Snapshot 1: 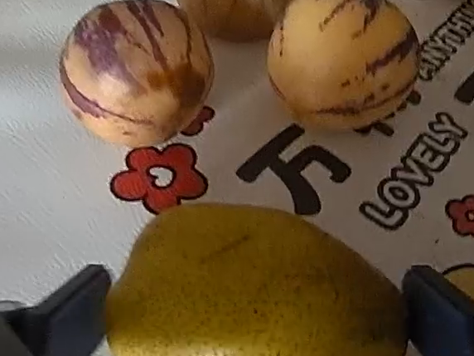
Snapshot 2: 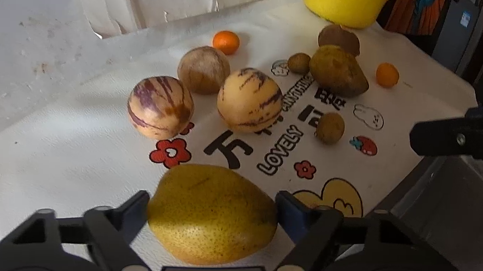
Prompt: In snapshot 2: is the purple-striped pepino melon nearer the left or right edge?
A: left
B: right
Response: A

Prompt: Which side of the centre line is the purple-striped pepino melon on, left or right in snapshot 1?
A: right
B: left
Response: B

